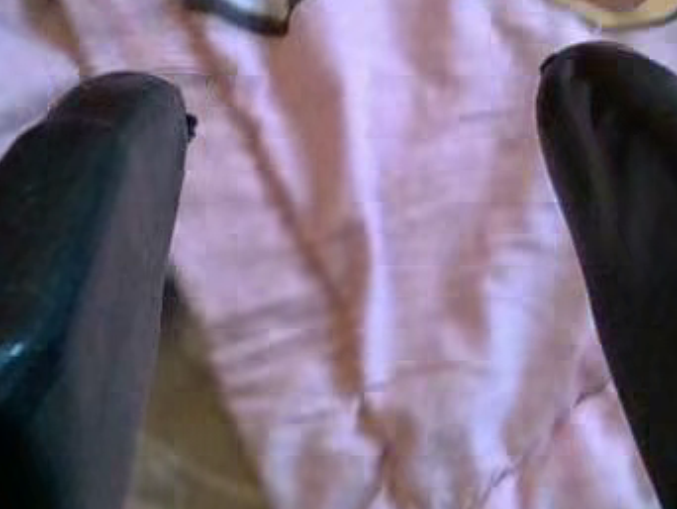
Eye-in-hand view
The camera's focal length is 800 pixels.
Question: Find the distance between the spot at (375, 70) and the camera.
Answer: Approximately 25.2 centimetres.

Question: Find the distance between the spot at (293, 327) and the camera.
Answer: Approximately 23.6 centimetres.

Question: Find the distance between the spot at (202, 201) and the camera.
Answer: Approximately 24.2 centimetres.

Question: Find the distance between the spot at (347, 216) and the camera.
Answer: Approximately 23.8 centimetres.

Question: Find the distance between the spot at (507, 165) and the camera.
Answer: Approximately 24.6 centimetres.

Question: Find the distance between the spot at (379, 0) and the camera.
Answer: Approximately 26.0 centimetres.

